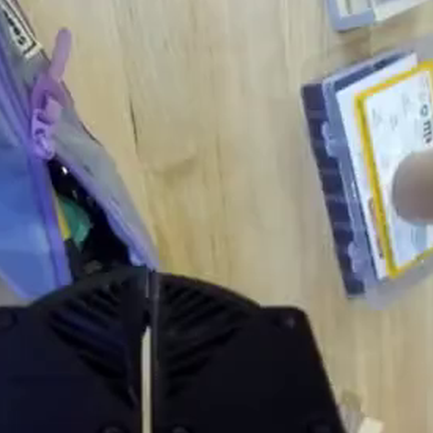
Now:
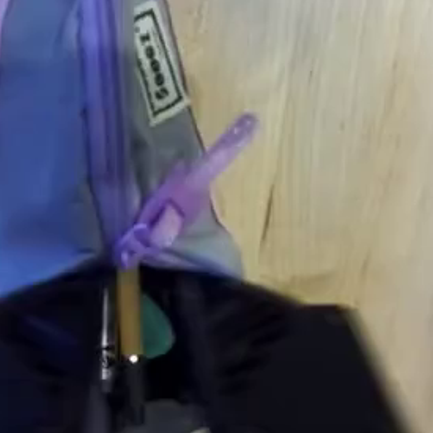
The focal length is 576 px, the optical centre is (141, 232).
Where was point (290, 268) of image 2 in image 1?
[163, 160]
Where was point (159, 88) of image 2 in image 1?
[19, 37]
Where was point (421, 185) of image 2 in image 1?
[237, 75]
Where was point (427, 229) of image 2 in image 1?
[253, 107]
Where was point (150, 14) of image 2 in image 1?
out of view
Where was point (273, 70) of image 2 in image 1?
[102, 16]
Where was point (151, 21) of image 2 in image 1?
out of view
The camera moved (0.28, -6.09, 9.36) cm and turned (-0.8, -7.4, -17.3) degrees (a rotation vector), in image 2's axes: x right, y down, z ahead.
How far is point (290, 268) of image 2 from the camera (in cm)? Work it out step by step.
In image 1: (163, 160)
Lens distortion: small
Corrected for the turn = (163, 160) rotated by (0.8, 7.4, 17.3) degrees = (259, 172)
Shift in y = 172 - 268 = -96 px
Pixels from centre = 172 - 232 = -60 px
Depth = (focal length × move down - pixels from centre × move ahead) / shift = (576 × (-6.09) - (-60) × 9.36) / (-96) = (-3507.84 - (-561.6)) / (-96) = -2946.24 / (-96) = 30.7 cm
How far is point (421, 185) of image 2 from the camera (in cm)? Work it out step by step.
In image 1: (237, 75)
Lens distortion: small
Corrected for the turn = (237, 75) rotated by (0.8, 7.4, 17.3) degrees = (361, 109)
Shift in y = 109 - 185 = -76 px
Pixels from centre = 109 - 232 = -123 px
Depth = (focal length × move down - pixels from centre × move ahead) / shift = (576 × (-6.09) - (-123) × 9.36) / (-76) = (-3507.84 - (-1151.28)) / (-76) = -2356.56 / (-76) = 31.0 cm
